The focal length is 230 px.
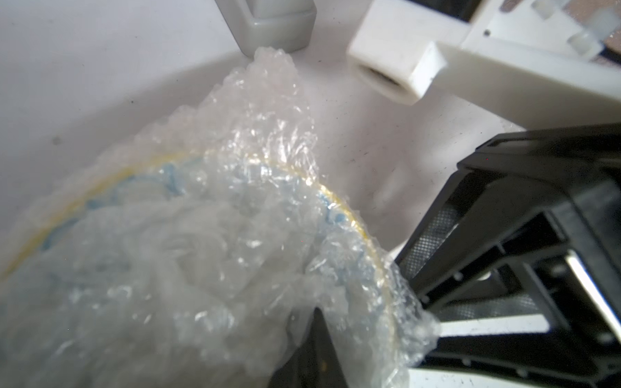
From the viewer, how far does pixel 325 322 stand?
3.38 inches

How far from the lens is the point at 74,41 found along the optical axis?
0.383ft

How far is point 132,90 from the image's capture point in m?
0.121

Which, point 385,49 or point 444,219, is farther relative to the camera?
point 444,219

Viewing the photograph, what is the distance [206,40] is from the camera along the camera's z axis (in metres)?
0.139

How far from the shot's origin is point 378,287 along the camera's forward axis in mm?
93

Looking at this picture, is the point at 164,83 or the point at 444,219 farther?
the point at 164,83

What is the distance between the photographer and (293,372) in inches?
2.49

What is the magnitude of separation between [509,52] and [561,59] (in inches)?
0.59

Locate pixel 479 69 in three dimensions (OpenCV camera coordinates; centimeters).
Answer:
(5.2, -3.6, 7.2)

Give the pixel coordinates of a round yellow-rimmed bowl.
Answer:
(168, 180)

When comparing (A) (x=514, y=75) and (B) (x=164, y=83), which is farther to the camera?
(B) (x=164, y=83)

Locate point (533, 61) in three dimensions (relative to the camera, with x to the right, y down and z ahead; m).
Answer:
(0.064, -0.036, 0.067)

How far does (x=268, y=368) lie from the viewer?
8.3cm

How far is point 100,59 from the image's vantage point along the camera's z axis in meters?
0.119

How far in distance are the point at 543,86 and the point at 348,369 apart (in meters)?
0.106

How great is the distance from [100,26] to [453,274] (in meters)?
0.207

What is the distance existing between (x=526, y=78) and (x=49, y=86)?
20.0 centimetres
